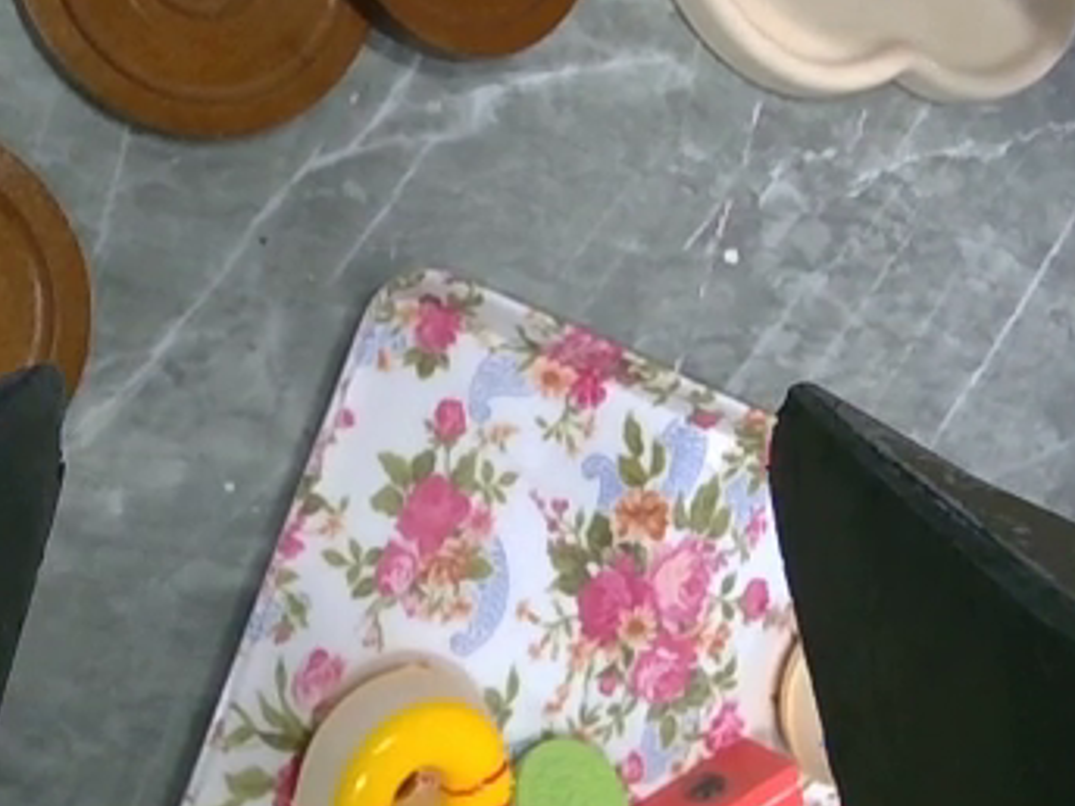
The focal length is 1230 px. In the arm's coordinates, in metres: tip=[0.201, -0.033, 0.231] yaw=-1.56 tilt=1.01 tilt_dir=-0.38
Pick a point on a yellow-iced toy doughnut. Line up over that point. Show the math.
Yellow-iced toy doughnut: pixel (407, 779)
Going straight down, the gripper lands at: (40, 329)
Offset right in the image ≈ 0.112 m
Offset up in the image ≈ -0.142 m
Image right, in the arm's axes = (cos(yaw), sin(yaw)) = (cos(-1.56), sin(-1.56)) = (0.011, -1.000)
Image up, in the arm's axes = (-sin(yaw), cos(yaw)) = (1.000, 0.011)
Move = offset right × image right + offset up × image up = 0.112 × (0.011, -1.000) + (-0.142) × (1.000, 0.011) = (-0.141, -0.114) m
New position = tip + move = (0.201, -0.033) + (-0.141, -0.114) = (0.060, -0.147) m
Distance to move = √((-0.141)² + (-0.114)²) = 0.181 m
Lined up before moving (within 0.02 m)? 0.181 ≥ 0.02, so no
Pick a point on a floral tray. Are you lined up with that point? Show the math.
Floral tray: pixel (532, 510)
Going straight down, the gripper lands at: (40, 329)
Offset right in the image ≈ 0.164 m
Offset up in the image ≈ -0.064 m
Image right, in the arm's axes = (cos(yaw), sin(yaw)) = (cos(-1.56), sin(-1.56)) = (0.011, -1.000)
Image up, in the arm's axes = (-sin(yaw), cos(yaw)) = (1.000, 0.011)
Move = offset right × image right + offset up × image up = 0.164 × (0.011, -1.000) + (-0.064) × (1.000, 0.011) = (-0.062, -0.165) m
New position = tip + move = (0.201, -0.033) + (-0.062, -0.165) = (0.139, -0.198) m
Distance to move = √((-0.062)² + (-0.165)²) = 0.176 m
Lined up (within 0.02 m)? 0.176 ≥ 0.02, so no
